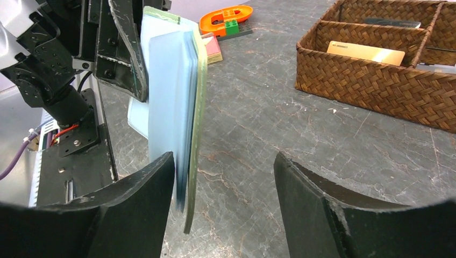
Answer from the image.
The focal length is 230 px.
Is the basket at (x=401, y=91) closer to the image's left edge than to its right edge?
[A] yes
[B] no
[B] no
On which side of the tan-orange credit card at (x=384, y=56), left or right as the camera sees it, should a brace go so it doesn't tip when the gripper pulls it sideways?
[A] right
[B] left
[B] left
